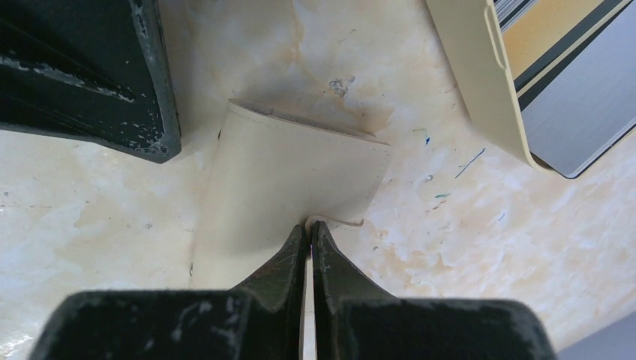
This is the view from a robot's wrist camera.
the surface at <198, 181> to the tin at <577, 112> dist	7.1 inches.
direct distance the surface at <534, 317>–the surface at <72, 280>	7.6 inches.
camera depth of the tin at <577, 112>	5.9 inches.
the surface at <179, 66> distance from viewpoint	4.9 inches.
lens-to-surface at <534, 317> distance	1.3 inches.
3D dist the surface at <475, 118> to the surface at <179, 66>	5.5 inches.
